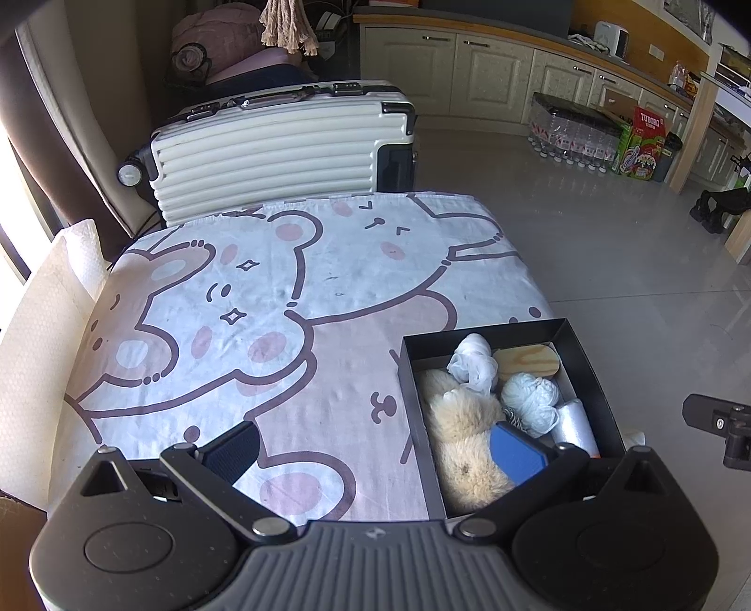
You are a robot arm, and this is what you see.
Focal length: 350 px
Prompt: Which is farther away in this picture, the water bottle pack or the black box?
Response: The water bottle pack.

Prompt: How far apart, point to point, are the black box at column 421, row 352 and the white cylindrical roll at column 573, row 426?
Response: 184 millimeters.

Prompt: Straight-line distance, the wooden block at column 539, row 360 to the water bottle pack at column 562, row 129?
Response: 1220 millimeters.

